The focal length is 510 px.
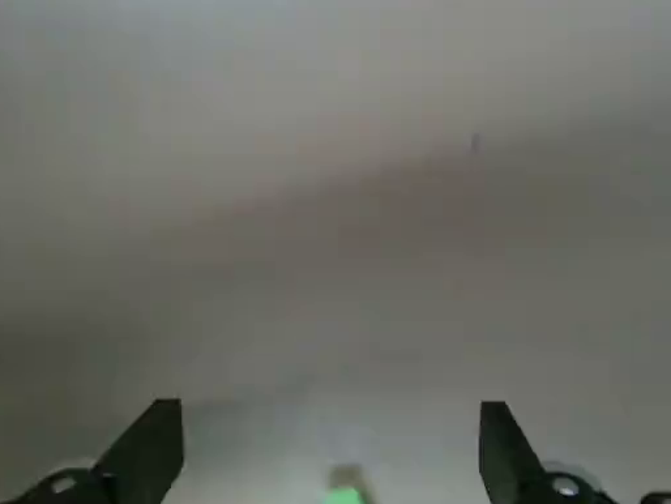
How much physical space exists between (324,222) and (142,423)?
15.8cm

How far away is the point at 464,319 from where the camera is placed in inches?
10.85

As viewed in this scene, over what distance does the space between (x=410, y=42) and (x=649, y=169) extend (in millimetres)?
134

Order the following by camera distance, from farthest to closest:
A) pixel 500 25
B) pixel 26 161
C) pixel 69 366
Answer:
pixel 69 366, pixel 26 161, pixel 500 25

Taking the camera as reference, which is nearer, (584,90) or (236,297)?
(584,90)

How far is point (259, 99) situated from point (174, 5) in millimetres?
57

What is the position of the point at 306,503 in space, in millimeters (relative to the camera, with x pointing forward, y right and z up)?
(318, -18, -157)

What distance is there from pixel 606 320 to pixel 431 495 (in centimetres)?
14.8

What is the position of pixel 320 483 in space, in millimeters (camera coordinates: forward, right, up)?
(313, -9, -142)

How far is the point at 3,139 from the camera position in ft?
0.873

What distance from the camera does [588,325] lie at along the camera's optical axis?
270 millimetres

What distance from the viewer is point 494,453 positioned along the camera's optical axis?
120 mm

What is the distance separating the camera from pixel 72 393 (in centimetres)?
31.2

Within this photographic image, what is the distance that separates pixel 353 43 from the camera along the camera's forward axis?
0.772 feet

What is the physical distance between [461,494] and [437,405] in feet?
0.207

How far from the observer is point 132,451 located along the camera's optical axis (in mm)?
115

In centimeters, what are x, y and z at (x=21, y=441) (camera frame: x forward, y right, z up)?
(32.4, -19.5, -11.8)

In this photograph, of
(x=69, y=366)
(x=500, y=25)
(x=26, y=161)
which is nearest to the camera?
(x=500, y=25)

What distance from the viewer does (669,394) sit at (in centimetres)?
27.8

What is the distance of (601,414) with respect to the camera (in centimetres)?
28.5

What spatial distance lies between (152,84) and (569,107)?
0.203 meters

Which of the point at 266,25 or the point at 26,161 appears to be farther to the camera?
the point at 26,161

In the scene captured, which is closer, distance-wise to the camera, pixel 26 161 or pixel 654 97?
pixel 654 97
